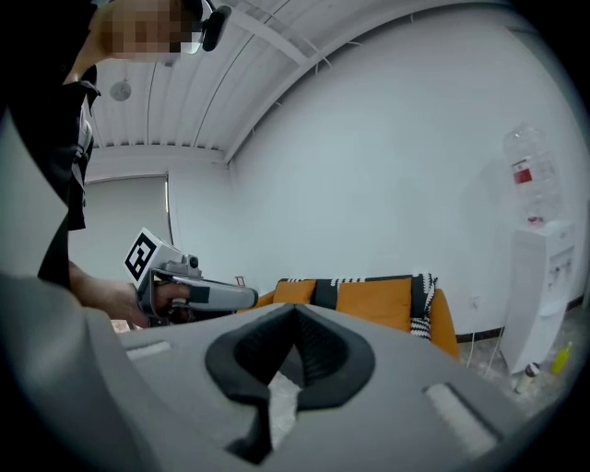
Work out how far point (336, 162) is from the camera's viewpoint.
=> approximately 102.9 centimetres
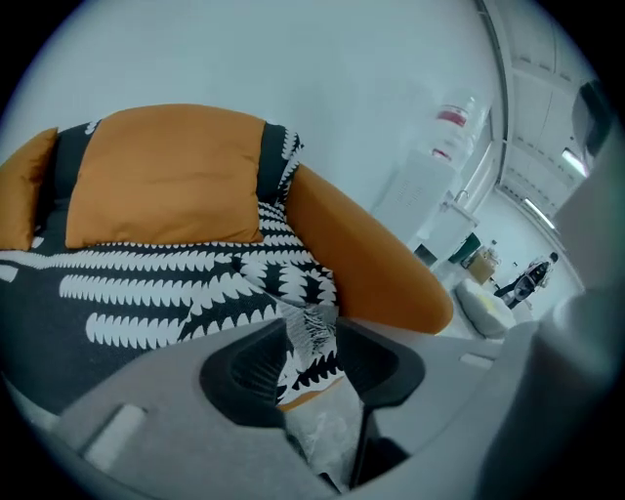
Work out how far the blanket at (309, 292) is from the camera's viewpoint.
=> approximately 23.4 centimetres
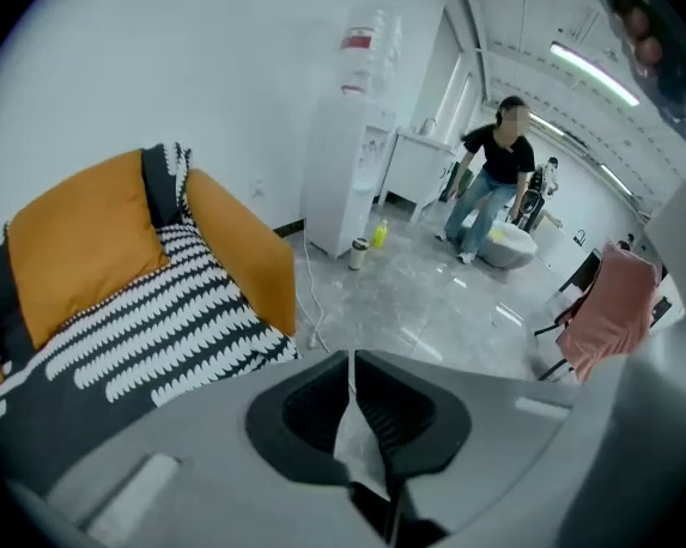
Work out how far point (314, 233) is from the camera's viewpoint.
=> approximately 106.3 centimetres
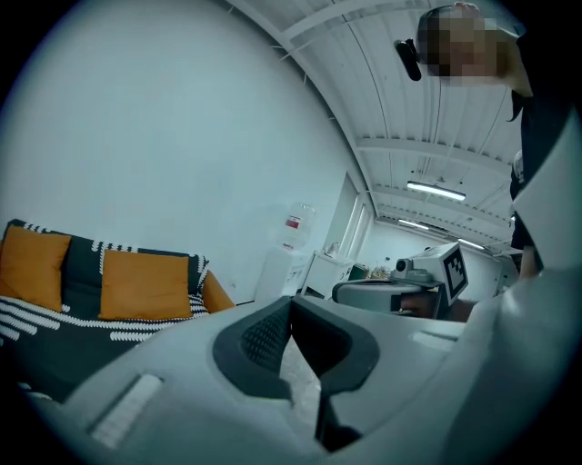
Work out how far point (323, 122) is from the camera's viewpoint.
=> approximately 150.6 centimetres
